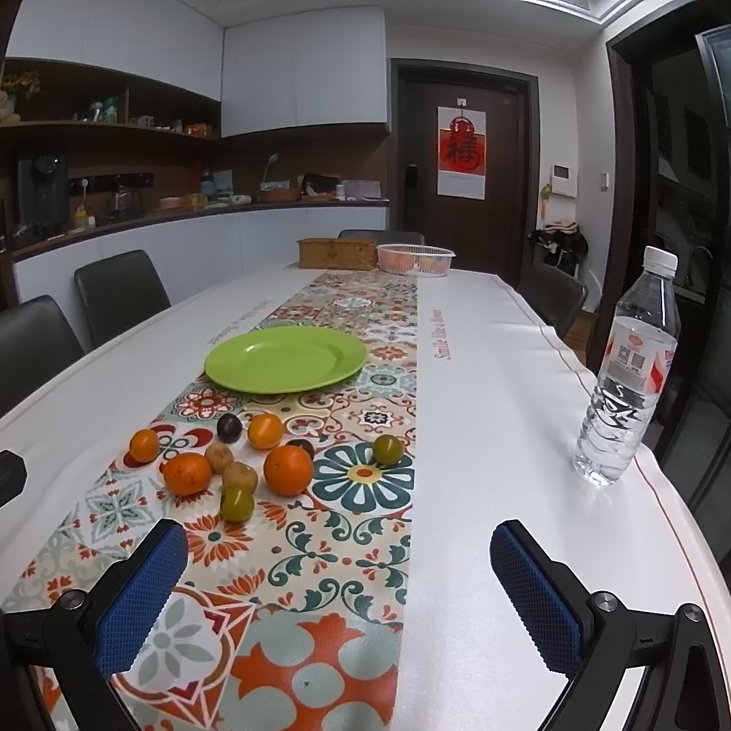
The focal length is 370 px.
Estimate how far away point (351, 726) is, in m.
0.140
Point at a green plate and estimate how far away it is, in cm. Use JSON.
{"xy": [279, 360], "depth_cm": 51.2}
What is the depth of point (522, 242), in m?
2.078
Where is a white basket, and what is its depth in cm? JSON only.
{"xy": [395, 257], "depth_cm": 109.5}
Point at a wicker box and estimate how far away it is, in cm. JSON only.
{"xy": [319, 252], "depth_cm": 115.1}
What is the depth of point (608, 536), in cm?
23.6
